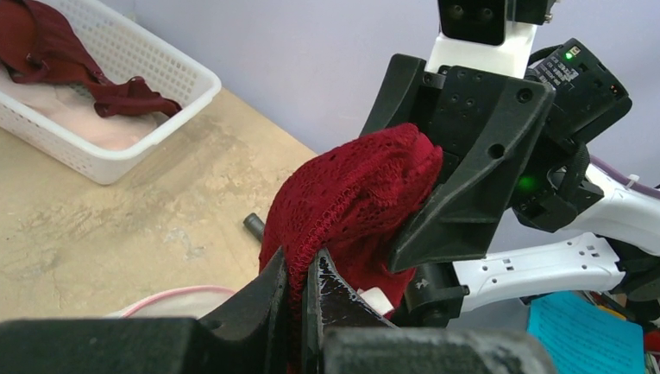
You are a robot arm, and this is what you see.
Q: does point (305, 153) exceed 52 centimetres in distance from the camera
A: Yep.
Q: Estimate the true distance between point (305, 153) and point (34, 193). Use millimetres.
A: Around 450 millimetres.
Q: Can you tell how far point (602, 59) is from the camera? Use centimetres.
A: Around 55 centimetres.
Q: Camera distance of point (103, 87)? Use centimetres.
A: Around 50 centimetres.
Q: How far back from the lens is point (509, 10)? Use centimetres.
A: Around 21 centimetres.
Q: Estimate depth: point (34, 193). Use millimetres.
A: Around 446 millimetres.
